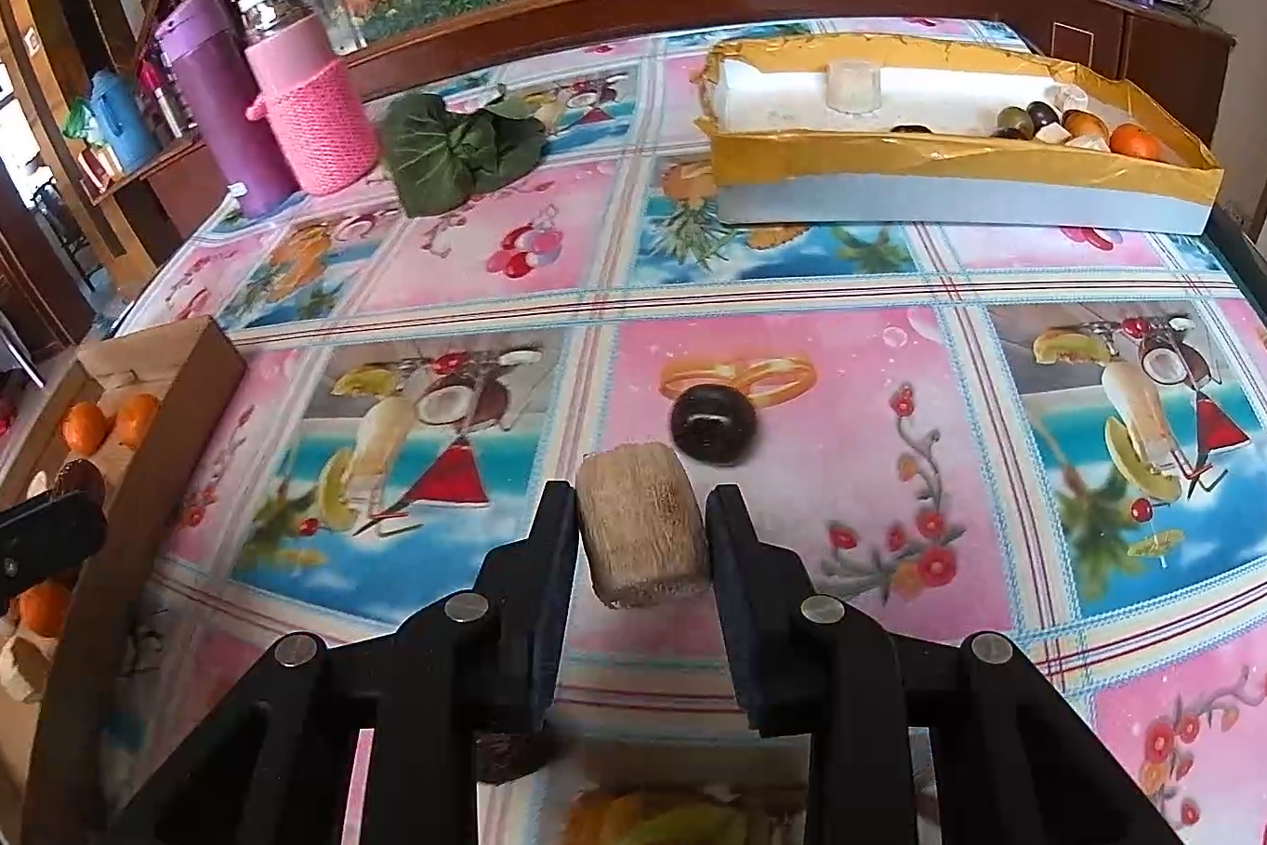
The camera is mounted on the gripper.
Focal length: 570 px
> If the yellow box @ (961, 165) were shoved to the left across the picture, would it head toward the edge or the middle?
the middle
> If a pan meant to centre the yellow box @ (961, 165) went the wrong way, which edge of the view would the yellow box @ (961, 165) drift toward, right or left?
right
